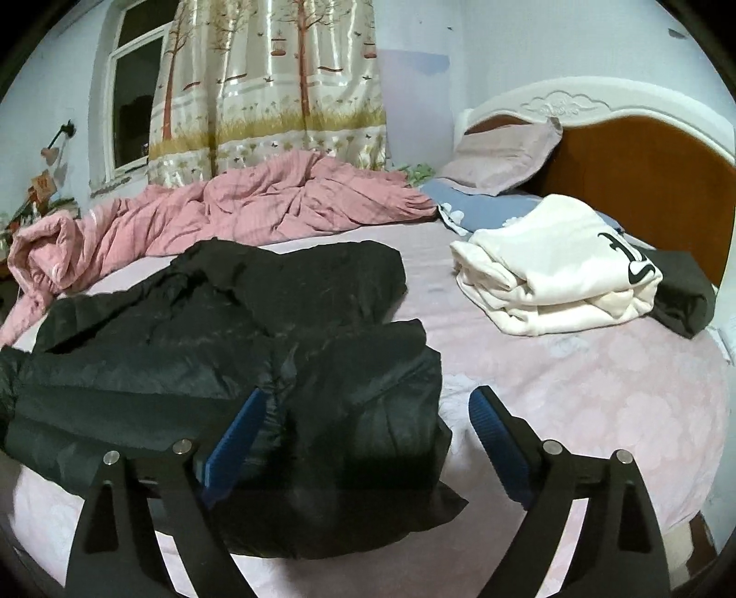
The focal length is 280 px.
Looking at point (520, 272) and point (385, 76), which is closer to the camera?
point (520, 272)

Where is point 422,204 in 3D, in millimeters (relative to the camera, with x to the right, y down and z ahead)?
(146, -269, 684)

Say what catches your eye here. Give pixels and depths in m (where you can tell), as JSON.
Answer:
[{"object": "headboard", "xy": [644, 152]}, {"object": "folded white garment", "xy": [561, 276], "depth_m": 0.256}]

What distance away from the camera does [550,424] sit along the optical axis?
0.167m

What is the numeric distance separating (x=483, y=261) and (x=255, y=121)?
1.227 metres

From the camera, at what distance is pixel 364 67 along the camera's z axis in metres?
1.008

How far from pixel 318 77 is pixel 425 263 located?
3.833 feet

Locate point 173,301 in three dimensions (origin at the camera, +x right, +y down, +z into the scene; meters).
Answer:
(-0.291, -0.012, 0.355)

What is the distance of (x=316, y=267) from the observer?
0.343m

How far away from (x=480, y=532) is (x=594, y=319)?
11.39 inches

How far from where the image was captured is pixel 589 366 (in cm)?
21.3

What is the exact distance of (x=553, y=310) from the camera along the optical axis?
0.271m

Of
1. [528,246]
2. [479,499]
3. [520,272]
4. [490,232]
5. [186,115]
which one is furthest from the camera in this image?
[186,115]

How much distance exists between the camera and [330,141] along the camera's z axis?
1.160m

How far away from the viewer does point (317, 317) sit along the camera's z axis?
0.913 feet

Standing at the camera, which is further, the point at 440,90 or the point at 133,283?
the point at 440,90

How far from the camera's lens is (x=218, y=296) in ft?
1.158

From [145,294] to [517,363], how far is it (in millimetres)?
548
